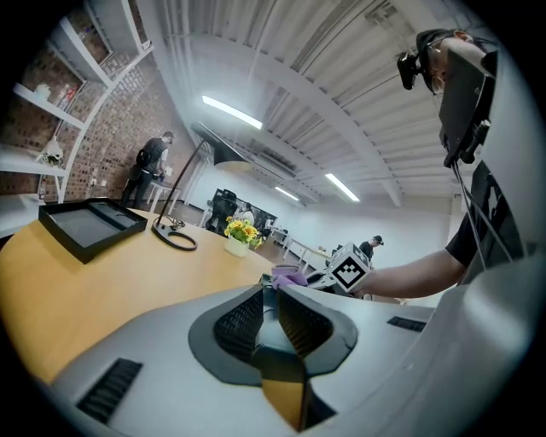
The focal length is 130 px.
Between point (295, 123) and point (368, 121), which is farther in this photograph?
point (295, 123)

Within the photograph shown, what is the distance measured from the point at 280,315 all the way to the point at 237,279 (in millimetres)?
374

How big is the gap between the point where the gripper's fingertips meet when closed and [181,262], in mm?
387

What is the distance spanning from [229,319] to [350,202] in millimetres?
4791

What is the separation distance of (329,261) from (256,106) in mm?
3120

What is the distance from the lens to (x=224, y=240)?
0.791 meters

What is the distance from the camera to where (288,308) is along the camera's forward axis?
0.088 meters

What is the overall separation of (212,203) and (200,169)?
3.399 metres

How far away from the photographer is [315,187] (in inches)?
189.60

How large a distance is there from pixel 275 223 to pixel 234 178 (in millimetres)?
2519

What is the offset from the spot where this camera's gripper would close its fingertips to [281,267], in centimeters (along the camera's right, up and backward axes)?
(1.6, -9.1, -23.8)

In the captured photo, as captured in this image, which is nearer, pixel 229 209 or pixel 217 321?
pixel 217 321

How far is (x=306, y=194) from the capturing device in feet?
16.610

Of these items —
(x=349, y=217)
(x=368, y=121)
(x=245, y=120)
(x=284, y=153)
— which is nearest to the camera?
(x=368, y=121)

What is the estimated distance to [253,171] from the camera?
198.89 inches

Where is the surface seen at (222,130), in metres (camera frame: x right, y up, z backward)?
(-1.565, 2.688, -3.413)

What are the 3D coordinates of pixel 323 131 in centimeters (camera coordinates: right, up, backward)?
(101.3, 169.8, -218.0)

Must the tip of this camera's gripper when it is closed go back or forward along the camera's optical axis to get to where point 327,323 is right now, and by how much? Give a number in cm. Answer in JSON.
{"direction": "back", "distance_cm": 5.7}

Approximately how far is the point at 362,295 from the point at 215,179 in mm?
5524

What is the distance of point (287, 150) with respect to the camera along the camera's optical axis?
317.8 cm

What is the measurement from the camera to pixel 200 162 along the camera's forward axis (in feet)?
15.568

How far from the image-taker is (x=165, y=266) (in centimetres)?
28.0

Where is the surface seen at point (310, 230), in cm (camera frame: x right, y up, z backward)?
(152.4, -58.7, -509.9)

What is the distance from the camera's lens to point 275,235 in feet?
17.563

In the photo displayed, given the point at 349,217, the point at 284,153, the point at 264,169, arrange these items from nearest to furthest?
the point at 284,153 < the point at 349,217 < the point at 264,169

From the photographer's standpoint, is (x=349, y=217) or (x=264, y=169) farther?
(x=264, y=169)

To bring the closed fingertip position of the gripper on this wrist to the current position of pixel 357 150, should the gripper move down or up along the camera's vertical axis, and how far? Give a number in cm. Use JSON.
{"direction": "up", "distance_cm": 118.8}
